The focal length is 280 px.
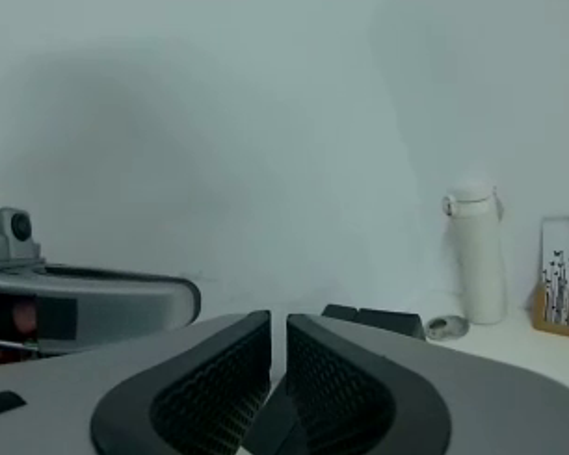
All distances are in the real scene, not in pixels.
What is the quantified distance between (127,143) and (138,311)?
256 mm

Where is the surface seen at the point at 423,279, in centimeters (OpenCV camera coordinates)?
(25.3, 10.2, 49.6)

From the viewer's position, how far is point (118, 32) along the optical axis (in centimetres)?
27.6

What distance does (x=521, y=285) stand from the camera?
34.1cm

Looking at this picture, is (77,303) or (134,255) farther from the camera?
(134,255)

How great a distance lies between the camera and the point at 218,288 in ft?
1.147

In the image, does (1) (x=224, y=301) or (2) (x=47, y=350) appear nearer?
(2) (x=47, y=350)

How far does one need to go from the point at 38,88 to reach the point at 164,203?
0.217 meters

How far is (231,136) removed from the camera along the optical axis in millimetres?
346

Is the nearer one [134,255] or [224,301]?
[134,255]

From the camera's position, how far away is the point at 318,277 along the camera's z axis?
40.7 cm

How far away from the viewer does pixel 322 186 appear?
1.323 ft

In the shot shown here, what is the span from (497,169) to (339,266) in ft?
0.865

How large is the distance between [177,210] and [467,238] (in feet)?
1.221

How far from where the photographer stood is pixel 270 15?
14.13 inches

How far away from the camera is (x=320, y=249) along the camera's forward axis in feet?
1.331

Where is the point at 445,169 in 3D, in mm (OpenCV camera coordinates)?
(256, -84, 404)

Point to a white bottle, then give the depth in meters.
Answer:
(476, 253), 0.338 meters
